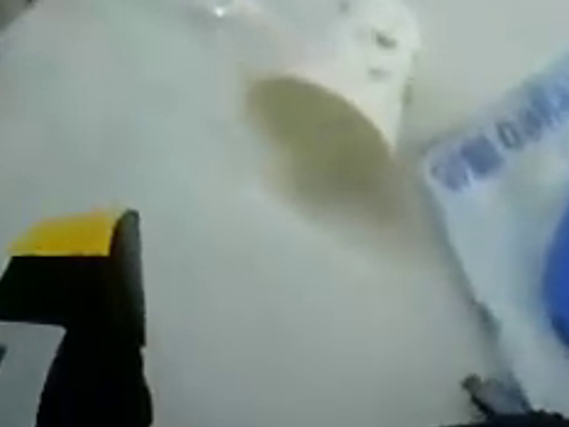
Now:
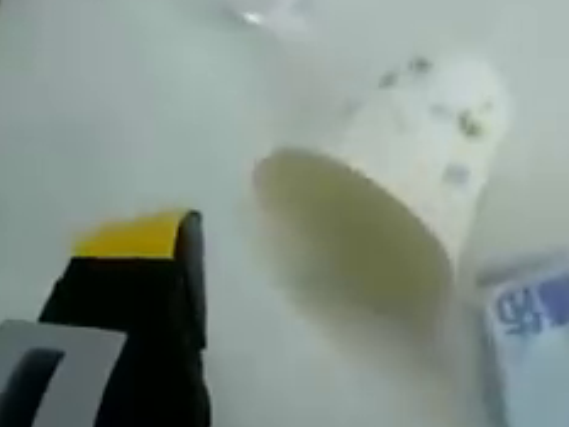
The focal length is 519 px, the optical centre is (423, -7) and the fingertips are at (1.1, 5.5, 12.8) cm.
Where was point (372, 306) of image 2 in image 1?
[335, 186]
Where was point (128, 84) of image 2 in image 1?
[130, 85]
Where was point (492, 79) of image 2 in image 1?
[402, 9]
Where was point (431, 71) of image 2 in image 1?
[350, 12]
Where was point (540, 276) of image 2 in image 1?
[460, 141]
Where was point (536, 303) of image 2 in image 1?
[461, 163]
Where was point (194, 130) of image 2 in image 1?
[190, 105]
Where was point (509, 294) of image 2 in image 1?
[438, 158]
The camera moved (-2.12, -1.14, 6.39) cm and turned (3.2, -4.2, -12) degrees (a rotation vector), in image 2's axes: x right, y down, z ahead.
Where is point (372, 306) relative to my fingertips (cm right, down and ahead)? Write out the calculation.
Match in image 1: (335, 186)
Lens distortion: too large to triangulate
Estimated depth ≈ 15.4 cm
Right of the camera ≈ -1.7 cm
Down from the camera ≈ 10.8 cm
Offset = (right, down, depth) − fingertips = (-1.7, 10.8, 15.4) − (1.1, 5.5, 12.8) = (-2.8, 5.3, 2.6) cm
Between the fingers? no
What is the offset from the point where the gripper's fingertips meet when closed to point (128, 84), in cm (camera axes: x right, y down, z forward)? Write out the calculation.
Match in image 1: (130, 85)
Lens distortion: too large to triangulate
Estimated depth ≈ 26.1 cm
Right of the camera ≈ -17.0 cm
Down from the camera ≈ 5.3 cm
Offset = (right, down, depth) − fingertips = (-17.0, 5.3, 26.1) − (1.1, 5.5, 12.8) = (-18.1, -0.2, 13.3) cm
Between the fingers? no
